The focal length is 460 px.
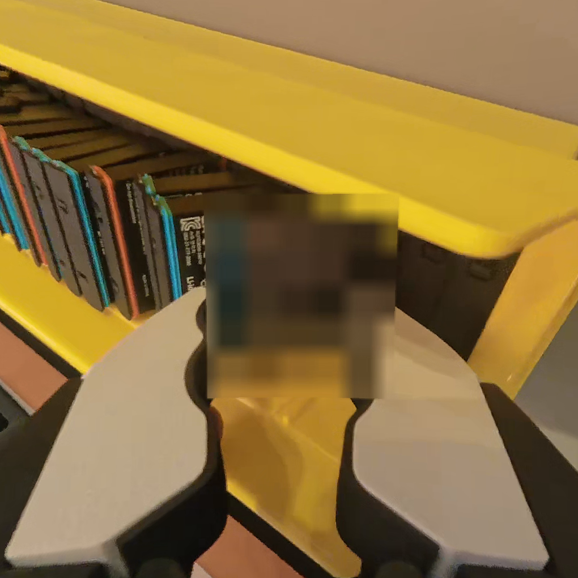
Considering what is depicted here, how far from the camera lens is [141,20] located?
18.5 cm

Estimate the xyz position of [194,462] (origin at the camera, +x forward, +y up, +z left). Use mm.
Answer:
(72, -28, 15)

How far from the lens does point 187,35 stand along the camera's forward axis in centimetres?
17.0

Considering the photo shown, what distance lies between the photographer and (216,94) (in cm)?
8.8

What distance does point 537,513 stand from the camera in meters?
0.065

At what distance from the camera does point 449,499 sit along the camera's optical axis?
0.219ft

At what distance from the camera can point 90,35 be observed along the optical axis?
4.91 inches

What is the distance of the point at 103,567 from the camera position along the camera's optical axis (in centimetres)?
5.8

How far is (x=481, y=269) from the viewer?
0.119 metres

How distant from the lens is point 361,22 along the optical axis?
154mm

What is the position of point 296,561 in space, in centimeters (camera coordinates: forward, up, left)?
(24.9, -15.8, -0.4)

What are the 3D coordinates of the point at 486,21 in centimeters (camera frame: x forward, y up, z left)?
(13.4, 7.3, -5.4)
